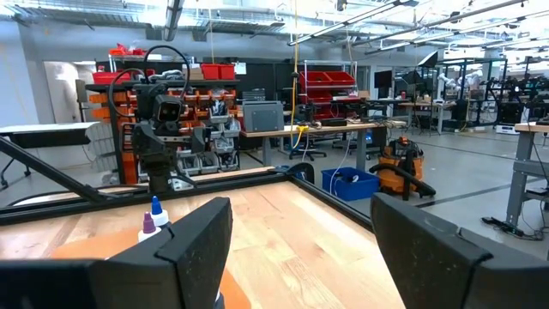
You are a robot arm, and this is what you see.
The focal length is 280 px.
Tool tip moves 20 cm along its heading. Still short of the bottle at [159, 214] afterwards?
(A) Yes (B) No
A

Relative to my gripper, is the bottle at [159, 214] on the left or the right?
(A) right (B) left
B

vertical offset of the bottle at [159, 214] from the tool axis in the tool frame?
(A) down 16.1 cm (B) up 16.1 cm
A

